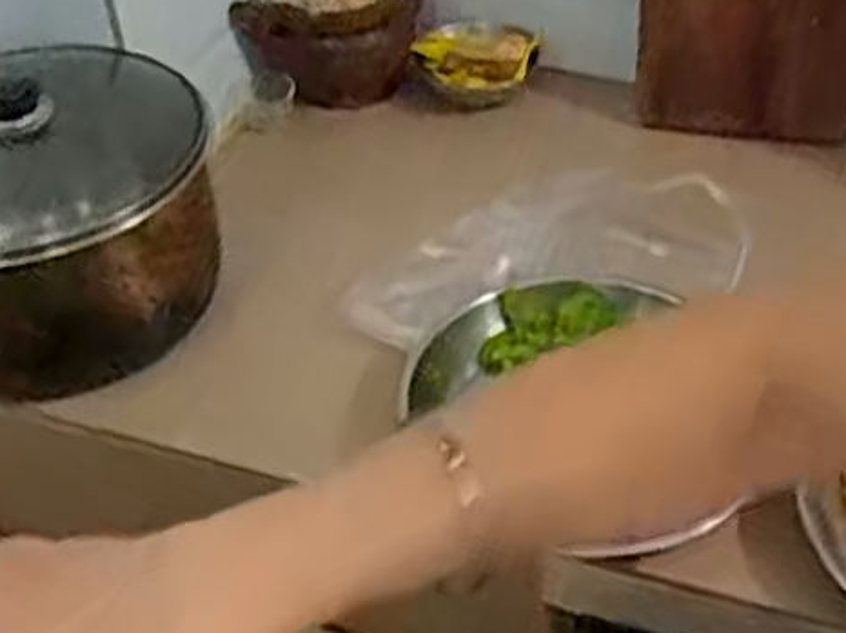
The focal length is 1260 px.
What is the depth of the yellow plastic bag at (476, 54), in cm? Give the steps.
Edge pixels: (411, 50), (539, 50)
True span ≈ 10.8 cm
Span in the image = 539 - 411 = 128 px
Depth = focal length × true span / span in the image = 1260 × 10.8 / 128 = 106.3 cm
